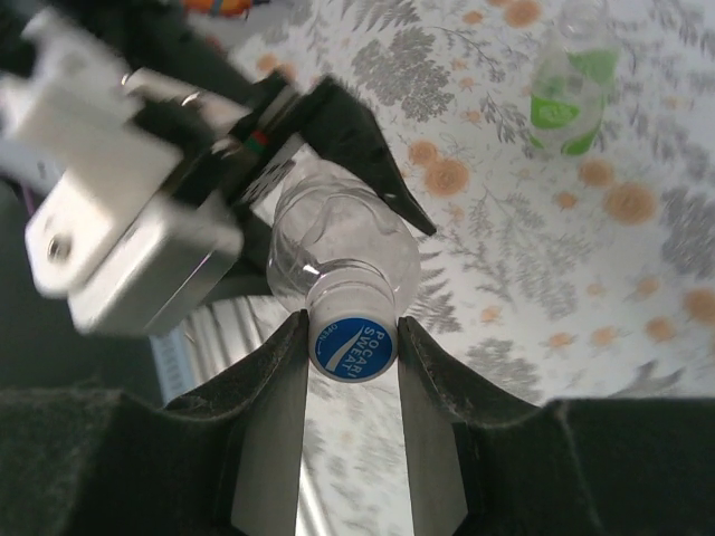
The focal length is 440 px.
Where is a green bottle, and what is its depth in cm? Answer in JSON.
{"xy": [574, 73], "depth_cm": 33.1}
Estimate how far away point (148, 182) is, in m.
0.096
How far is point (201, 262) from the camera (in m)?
0.111
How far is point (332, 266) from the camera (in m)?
0.169
